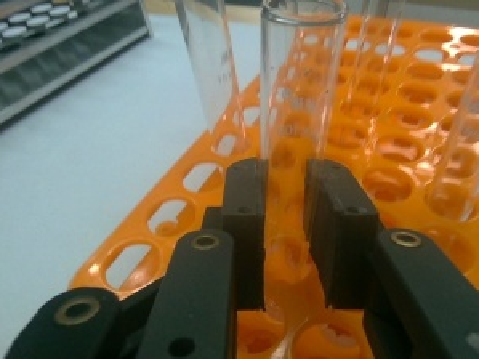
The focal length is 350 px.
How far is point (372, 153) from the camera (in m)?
0.144
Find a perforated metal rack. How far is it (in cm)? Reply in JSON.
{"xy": [5, 48], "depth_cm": 25.4}
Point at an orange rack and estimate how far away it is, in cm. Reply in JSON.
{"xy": [303, 343], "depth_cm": 8.2}
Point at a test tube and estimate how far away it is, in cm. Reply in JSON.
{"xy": [213, 45], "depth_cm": 10.4}
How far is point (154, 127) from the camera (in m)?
0.250
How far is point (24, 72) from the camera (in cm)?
26.4
